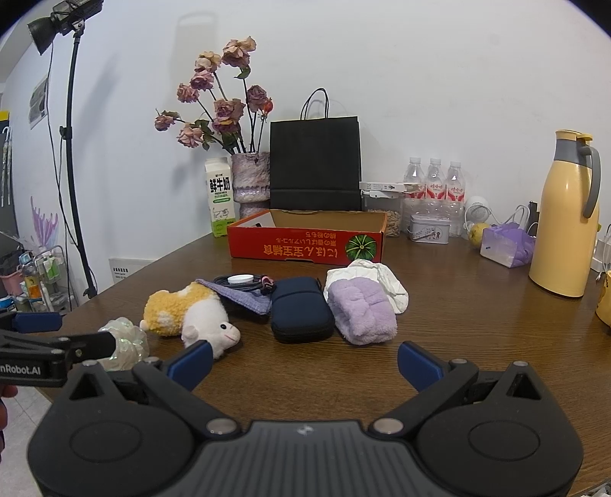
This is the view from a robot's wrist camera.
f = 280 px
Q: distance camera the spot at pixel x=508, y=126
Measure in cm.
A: 61.5 centimetres
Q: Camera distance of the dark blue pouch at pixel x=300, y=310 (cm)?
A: 33.6 centimetres
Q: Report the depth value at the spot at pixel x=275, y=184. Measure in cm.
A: 77.3 centimetres
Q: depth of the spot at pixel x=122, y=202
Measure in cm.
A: 107.3 centimetres
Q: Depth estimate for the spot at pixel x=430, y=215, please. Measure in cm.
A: 72.4 centimetres
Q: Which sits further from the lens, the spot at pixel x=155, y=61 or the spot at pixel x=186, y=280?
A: the spot at pixel x=155, y=61
